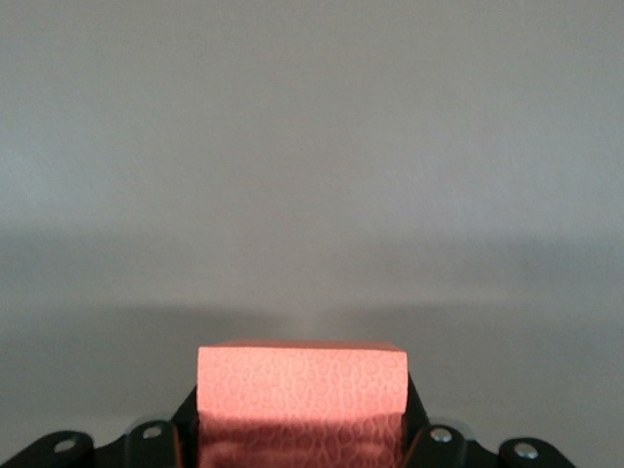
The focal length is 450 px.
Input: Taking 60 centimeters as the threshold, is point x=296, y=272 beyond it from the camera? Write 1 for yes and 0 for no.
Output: 0
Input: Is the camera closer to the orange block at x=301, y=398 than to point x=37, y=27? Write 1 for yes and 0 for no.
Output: 1
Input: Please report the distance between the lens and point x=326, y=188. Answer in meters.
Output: Point x=326, y=188 sits about 0.273 meters away.
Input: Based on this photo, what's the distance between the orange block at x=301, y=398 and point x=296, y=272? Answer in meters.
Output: I'd say 0.149 meters.
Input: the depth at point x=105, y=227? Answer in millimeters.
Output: 266 millimeters or so.
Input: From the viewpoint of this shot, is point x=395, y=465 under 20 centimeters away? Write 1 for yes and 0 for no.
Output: 1
